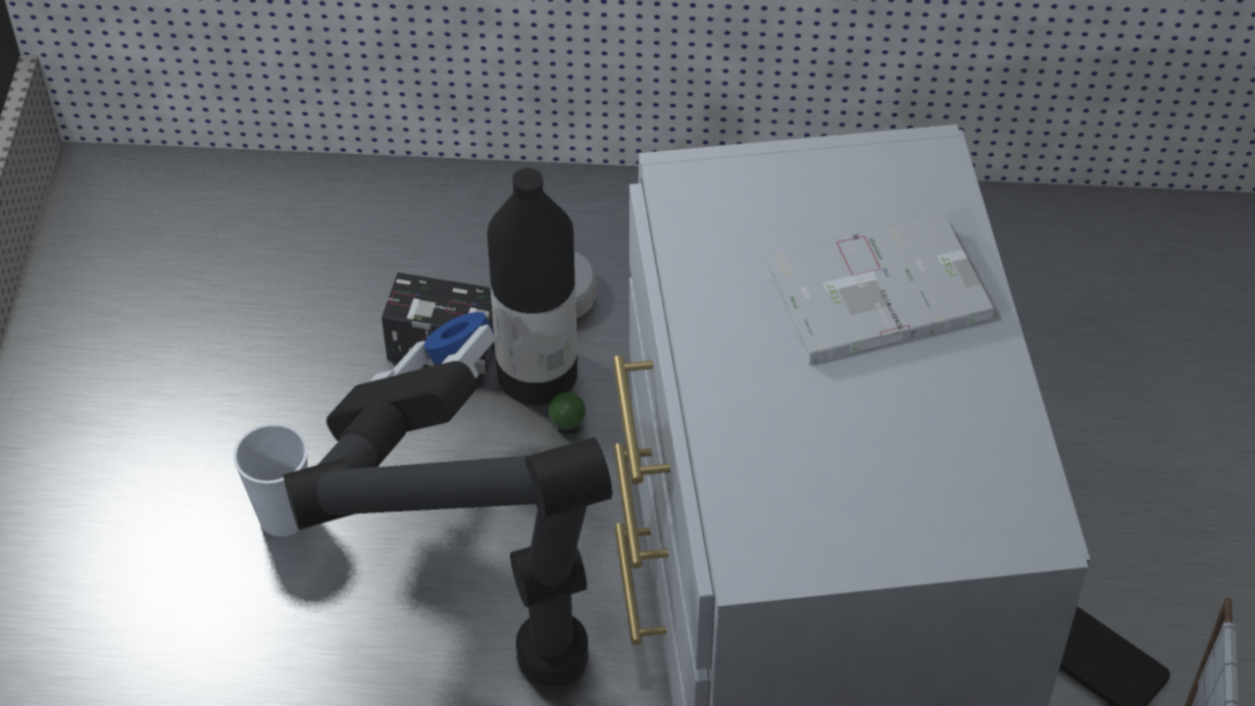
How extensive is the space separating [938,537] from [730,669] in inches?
8.09

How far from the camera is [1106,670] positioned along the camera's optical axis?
7.413ft

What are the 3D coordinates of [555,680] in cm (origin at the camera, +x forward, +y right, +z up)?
(224.5, -7.1, -32.1)

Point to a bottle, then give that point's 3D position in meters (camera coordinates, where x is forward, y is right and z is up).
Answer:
(532, 293), at (2.328, -0.096, 0.060)

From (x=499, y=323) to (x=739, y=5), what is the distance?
0.440 metres

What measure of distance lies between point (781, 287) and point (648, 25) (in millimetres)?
599

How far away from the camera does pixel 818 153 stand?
7.004 feet

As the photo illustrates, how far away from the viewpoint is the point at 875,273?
202.3 centimetres

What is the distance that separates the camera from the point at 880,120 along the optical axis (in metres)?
2.611

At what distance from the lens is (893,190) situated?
2.106 m

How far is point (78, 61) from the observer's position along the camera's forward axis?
261.3 centimetres

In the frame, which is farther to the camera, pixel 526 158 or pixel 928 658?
pixel 526 158

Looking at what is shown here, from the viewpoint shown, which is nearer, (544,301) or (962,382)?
(962,382)

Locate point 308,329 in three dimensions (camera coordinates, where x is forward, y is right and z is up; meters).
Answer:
(2.540, -0.354, 0.026)

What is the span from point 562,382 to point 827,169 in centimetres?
46.9

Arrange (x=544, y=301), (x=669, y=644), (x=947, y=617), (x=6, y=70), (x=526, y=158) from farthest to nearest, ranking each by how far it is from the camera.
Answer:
(x=6, y=70)
(x=526, y=158)
(x=544, y=301)
(x=669, y=644)
(x=947, y=617)

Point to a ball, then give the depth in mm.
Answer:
[567, 410], 2425 mm

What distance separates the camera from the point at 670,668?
7.246 feet

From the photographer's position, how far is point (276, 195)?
104.93 inches
